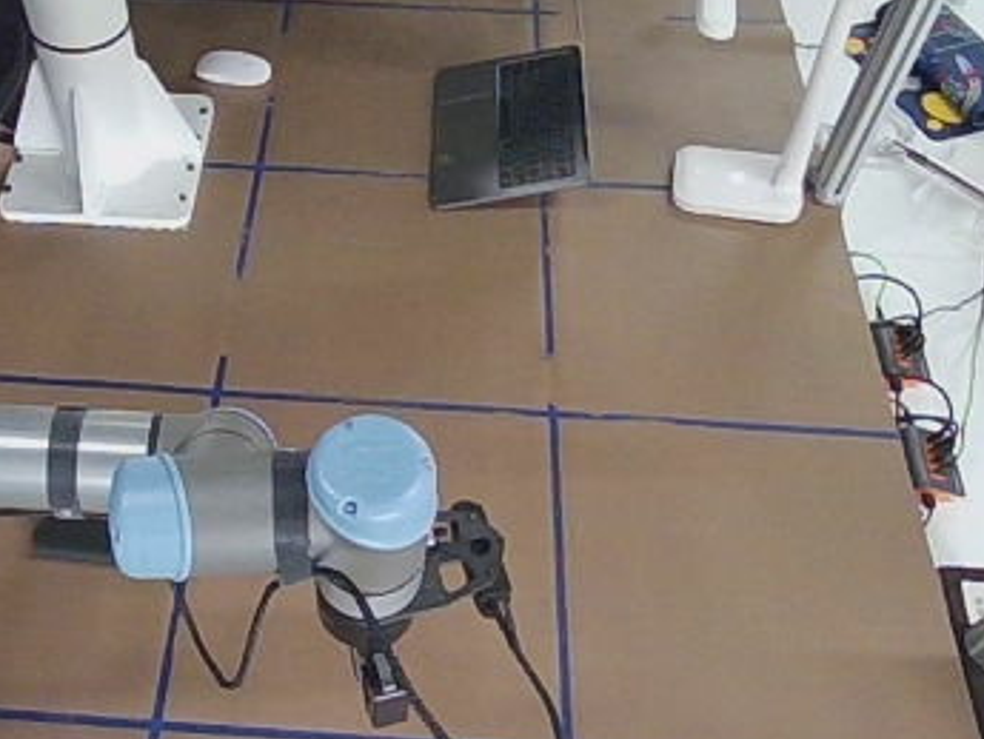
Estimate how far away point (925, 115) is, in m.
1.705
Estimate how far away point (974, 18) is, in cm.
184.7
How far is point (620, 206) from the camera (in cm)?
144.4
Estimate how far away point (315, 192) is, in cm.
145.7
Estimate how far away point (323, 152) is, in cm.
150.6
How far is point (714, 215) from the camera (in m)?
1.426
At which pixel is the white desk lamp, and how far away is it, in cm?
(717, 184), 143.8 cm
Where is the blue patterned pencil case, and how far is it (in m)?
(962, 84), 1.714 m
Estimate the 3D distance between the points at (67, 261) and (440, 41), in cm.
70.2
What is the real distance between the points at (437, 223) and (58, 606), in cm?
70.3
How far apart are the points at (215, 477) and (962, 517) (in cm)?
105.1
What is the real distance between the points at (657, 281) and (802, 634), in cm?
49.8
